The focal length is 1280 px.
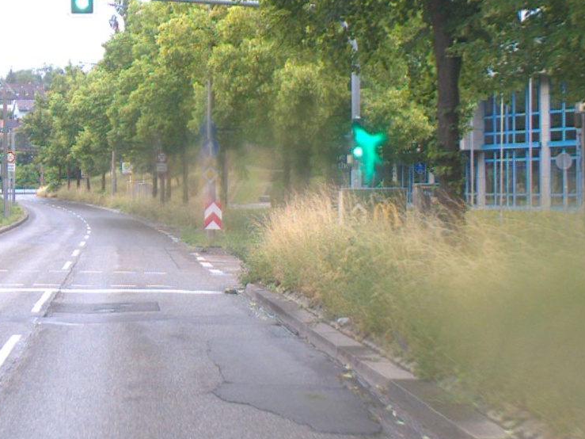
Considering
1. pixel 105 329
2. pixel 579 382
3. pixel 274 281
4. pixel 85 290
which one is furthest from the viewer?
pixel 85 290

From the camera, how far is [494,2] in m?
13.4

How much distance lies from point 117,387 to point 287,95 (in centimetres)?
2575

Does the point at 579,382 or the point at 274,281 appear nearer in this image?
the point at 579,382

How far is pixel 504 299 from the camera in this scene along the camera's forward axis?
29.6ft

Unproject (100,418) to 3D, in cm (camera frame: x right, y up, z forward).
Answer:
(-140, -138, 924)

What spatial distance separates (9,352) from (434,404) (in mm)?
5581

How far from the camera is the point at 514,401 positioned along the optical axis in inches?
333

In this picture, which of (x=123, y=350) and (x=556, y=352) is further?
(x=123, y=350)

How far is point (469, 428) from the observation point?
27.0ft

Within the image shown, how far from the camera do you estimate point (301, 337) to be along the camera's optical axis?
14.9m

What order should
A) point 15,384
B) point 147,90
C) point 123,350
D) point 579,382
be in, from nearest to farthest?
point 579,382, point 15,384, point 123,350, point 147,90

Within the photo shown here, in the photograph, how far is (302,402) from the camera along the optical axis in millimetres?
10211

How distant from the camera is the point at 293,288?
733 inches

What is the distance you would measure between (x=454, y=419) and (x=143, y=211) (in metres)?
68.6

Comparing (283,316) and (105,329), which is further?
(283,316)

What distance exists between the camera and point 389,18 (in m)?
16.9

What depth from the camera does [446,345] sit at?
982 cm

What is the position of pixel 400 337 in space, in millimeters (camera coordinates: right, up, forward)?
(960, -1020, 11792)

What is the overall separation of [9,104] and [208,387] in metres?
52.4

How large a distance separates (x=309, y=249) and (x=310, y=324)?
11.3 feet

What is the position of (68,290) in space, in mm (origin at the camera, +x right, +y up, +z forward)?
(-3933, -1196, 22228)

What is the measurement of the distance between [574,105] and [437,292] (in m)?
7.04
